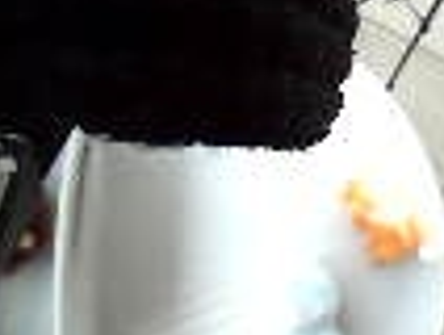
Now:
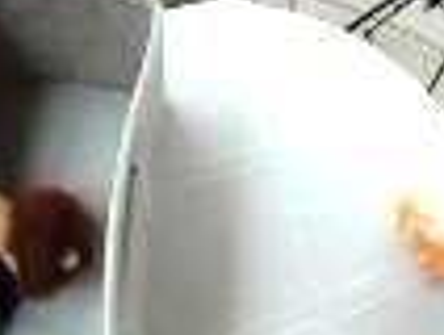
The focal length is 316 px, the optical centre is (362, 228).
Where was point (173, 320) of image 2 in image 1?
[123, 293]
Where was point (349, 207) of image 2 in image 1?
[295, 188]
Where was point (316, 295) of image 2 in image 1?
[260, 272]
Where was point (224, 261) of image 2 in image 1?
[171, 237]
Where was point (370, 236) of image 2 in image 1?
[315, 217]
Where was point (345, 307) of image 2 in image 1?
[289, 285]
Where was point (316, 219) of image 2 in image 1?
[261, 199]
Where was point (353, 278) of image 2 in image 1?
[297, 257]
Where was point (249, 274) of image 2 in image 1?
[195, 250]
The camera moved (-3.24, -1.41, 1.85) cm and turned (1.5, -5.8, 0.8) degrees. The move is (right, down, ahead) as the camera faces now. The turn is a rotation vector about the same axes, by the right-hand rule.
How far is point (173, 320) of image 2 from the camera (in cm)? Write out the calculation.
Match in image 1: (123, 293)
Lens distortion: too large to triangulate
Depth ≈ 29.8 cm
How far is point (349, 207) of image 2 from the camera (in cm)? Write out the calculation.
Match in image 1: (295, 188)
Lens distortion: small
With the camera's turn undone = (295, 188) rotated by (-1.5, 5.8, -0.8) degrees = (327, 198)
Shift in x = 327 - 349 = -22 px
Pixels from centre = 327 - 362 = -35 px
Depth = (focal length × move right - pixels from centre × move ahead) / shift = (316 × (-3.24) - (-35) × 1.85) / (-22) = (-1023.84 - (-64.75)) / (-22) = -959.09 / (-22) = 43.6 cm
